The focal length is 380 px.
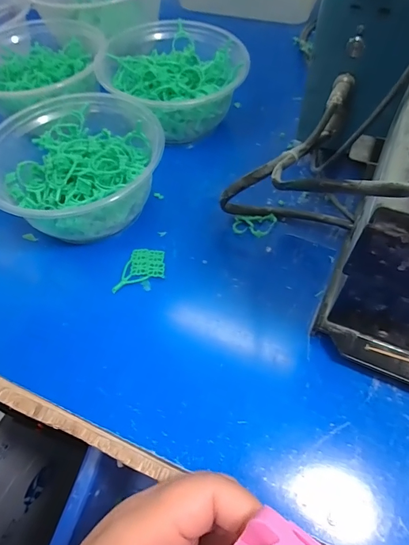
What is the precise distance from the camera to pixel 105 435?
225 millimetres

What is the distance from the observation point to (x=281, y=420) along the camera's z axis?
0.738ft

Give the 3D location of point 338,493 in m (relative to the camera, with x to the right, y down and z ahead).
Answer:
(0.072, 0.119, 0.202)

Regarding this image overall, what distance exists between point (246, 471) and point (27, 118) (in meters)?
0.31

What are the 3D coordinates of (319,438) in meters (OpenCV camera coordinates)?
(0.067, 0.096, 0.217)

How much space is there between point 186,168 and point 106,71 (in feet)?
0.36

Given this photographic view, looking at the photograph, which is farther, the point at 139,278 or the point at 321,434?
the point at 139,278

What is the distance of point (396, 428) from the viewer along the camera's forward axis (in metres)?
0.22

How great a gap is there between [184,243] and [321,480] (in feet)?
0.60

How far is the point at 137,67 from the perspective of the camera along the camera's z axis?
13.02 inches

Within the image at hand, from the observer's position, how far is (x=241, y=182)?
255 millimetres

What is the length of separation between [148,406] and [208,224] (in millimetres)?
149

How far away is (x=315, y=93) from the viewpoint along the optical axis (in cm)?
29.1

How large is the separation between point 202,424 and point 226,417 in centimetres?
1.5

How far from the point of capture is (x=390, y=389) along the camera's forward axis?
0.758ft

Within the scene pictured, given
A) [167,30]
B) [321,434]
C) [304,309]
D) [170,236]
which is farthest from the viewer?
[167,30]

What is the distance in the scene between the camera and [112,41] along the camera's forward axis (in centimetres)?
36.0

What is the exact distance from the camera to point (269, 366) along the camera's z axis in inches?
9.61

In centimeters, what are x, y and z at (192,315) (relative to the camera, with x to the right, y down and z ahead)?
(-0.9, 3.0, 26.5)

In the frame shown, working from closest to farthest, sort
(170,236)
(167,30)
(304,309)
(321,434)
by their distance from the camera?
(321,434), (304,309), (170,236), (167,30)

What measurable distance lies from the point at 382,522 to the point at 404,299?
11.6 centimetres

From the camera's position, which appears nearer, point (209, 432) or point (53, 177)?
point (209, 432)
